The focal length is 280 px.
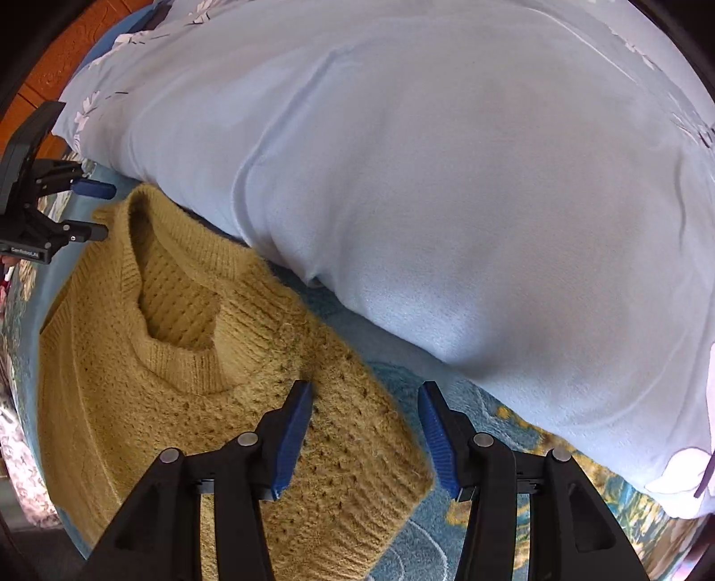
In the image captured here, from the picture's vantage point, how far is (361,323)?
0.139 metres

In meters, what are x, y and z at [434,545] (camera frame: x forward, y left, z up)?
(0.117, -0.042, -0.135)

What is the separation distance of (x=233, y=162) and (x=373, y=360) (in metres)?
0.129

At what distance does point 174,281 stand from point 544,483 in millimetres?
213

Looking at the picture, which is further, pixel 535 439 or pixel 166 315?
pixel 166 315

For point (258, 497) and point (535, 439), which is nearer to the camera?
point (258, 497)

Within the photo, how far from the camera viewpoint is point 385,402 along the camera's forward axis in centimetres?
11.8

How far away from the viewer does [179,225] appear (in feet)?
0.480

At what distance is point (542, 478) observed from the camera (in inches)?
2.39

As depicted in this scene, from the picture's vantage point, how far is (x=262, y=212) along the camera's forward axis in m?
0.125

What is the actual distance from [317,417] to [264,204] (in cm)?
10.4

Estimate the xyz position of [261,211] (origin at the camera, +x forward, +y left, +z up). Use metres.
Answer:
(0.125, 0.050, 0.052)

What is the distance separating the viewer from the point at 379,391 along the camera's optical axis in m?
0.119

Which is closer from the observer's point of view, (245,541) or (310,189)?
(245,541)

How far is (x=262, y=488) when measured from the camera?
0.062 metres

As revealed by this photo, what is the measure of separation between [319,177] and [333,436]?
0.373ft

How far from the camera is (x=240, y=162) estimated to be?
0.118 m
